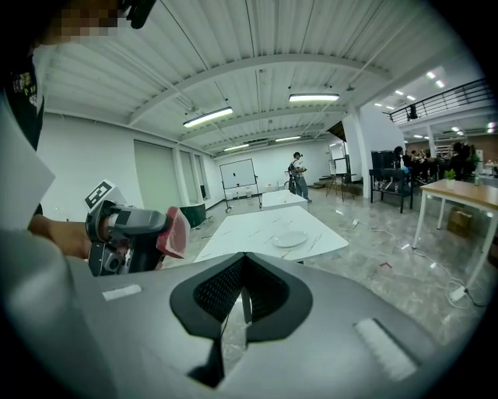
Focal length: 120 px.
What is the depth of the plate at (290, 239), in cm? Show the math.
Physical size ≈ 18.7 cm
Opposite edges: (271, 241), (308, 236)
Size in the image = √((308 - 271)² + (241 - 236)²) = 37 px
Distance from the camera = focal length × physical size / size in the image = 120 × 18.7 / 37 = 60.6 cm
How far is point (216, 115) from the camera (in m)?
2.31
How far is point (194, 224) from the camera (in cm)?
333.0
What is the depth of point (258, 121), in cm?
374.7
